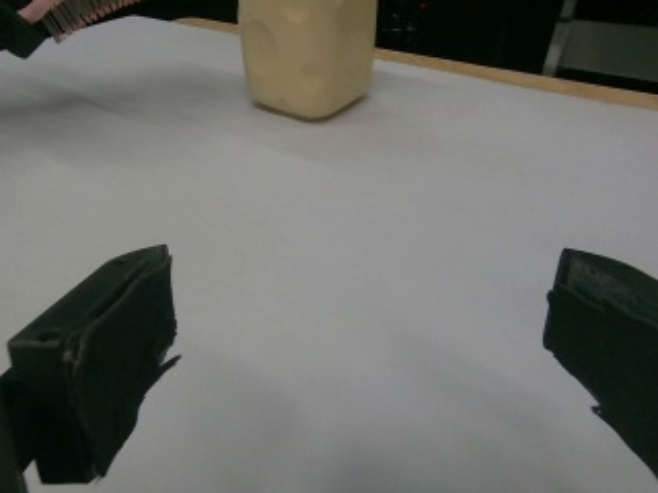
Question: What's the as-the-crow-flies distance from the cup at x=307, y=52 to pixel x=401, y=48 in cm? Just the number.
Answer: 166.6

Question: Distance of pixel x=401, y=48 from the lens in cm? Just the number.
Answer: 179.6

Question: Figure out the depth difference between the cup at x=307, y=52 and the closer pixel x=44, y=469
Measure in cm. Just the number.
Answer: 23.4

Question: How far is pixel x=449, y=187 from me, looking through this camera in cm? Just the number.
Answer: 26.7

